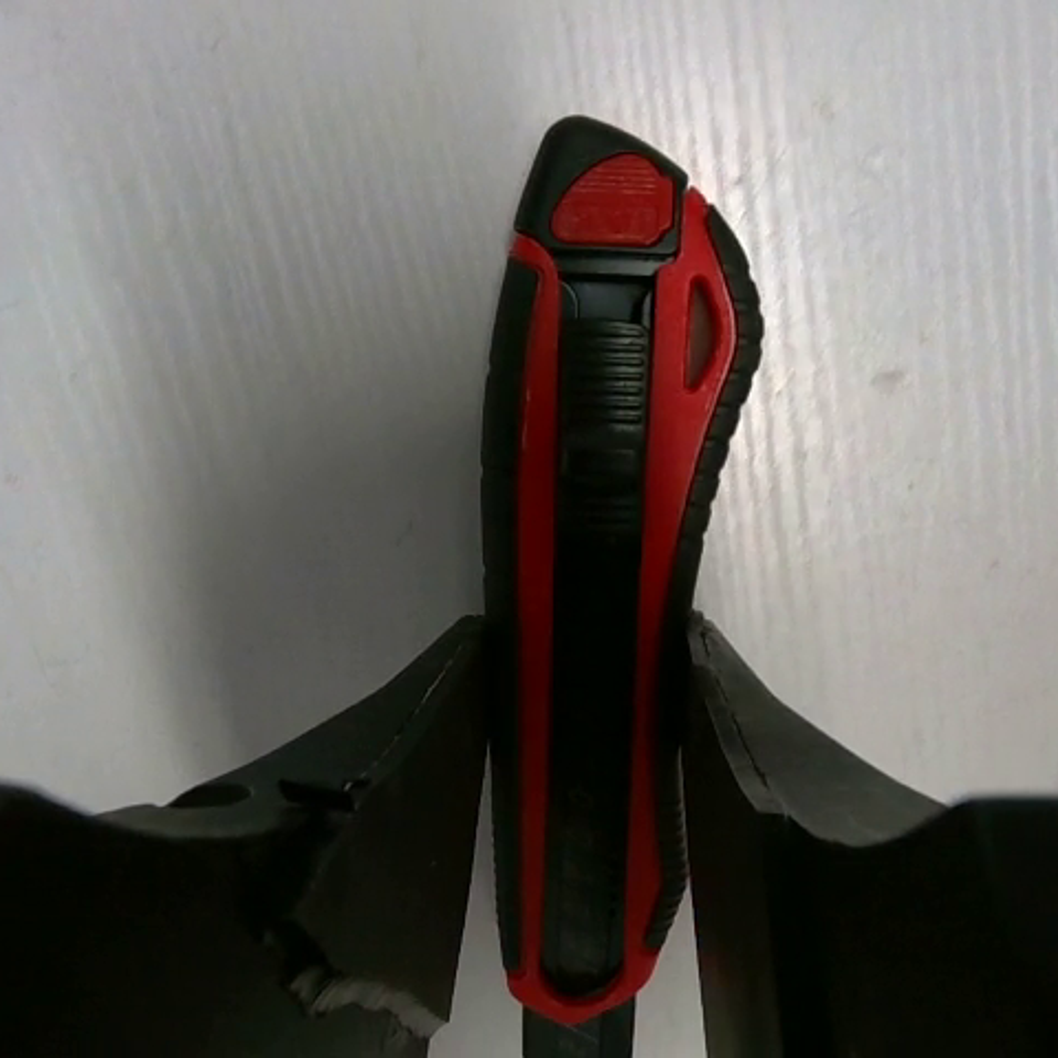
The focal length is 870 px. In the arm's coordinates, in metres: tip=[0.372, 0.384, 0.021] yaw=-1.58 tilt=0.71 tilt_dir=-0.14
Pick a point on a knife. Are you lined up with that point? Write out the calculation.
Knife: at (591, 662)
Spot straight below the gripper: (587, 638)
Gap right in the picture: about -0.001 m
Gap up in the picture: about 0.002 m
Picture right, in the arm's axes = (cos(yaw), sin(yaw)) = (cos(-1.58), sin(-1.58)) = (-0.009, -1.000)
Picture up, in the arm's axes = (-sin(yaw), cos(yaw)) = (1.000, -0.009)
Move = gap right * picture right + gap up * picture up = -0.001 * (-0.009, -1.000) + 0.002 * (1.000, -0.009) = (0.002, 0.001) m
New position = tip + move = (0.372, 0.384) + (0.002, 0.001) = (0.374, 0.385) m
Distance to move = sqrt(0.002^2 + 0.001^2) = 0.002 m
Lined up (within 0.02 m)? 0.002 < 0.02, so yes
